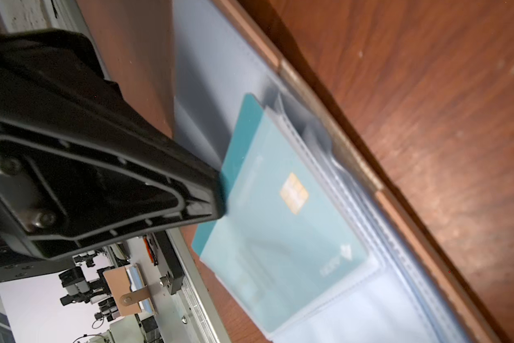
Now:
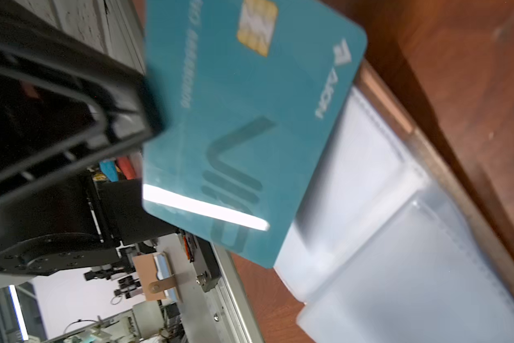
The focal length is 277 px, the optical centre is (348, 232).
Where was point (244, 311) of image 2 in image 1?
[208, 306]
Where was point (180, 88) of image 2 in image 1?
moved
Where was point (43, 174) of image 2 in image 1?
moved
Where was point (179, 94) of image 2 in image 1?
moved
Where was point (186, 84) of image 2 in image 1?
moved
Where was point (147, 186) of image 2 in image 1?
moved
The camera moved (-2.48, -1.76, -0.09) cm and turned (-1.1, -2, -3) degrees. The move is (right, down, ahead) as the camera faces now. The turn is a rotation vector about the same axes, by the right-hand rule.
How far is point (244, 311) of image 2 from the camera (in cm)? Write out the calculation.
In image 1: (208, 306)
Lens distortion: small, but non-square pixels can throw off triangulation
Estimated depth ~ 26.6 cm
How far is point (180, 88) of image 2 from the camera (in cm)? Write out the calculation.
In image 1: it moved, so can't triangulate
Estimated depth ~ 8.3 cm
